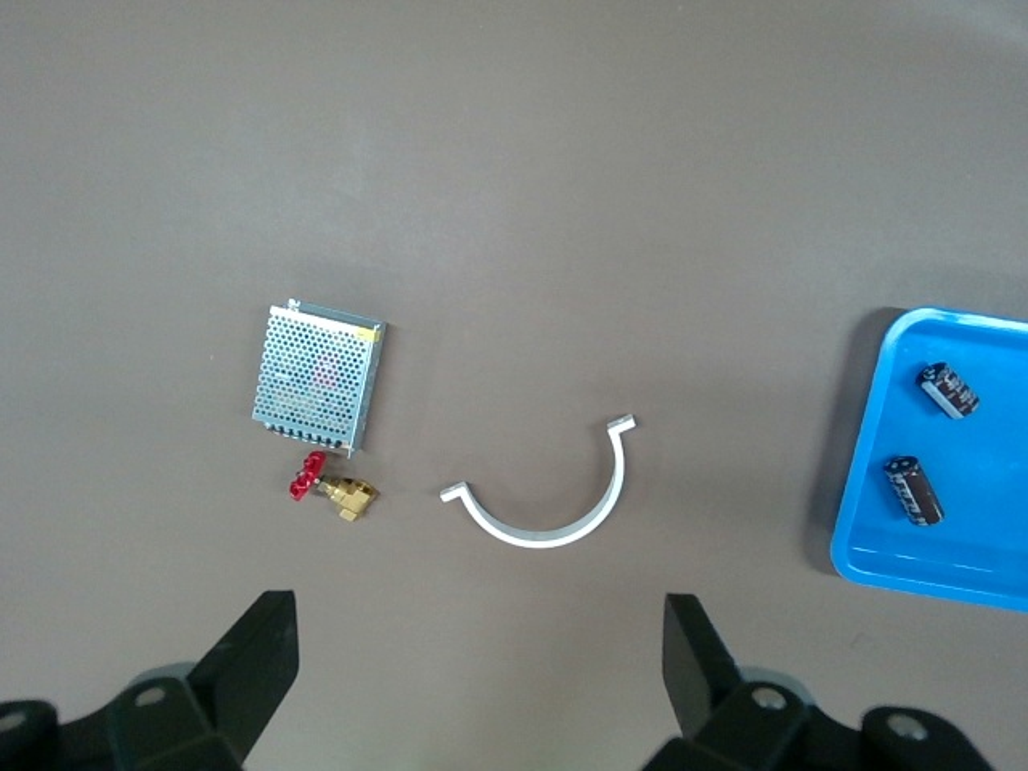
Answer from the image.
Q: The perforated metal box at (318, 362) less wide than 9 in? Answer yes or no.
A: yes
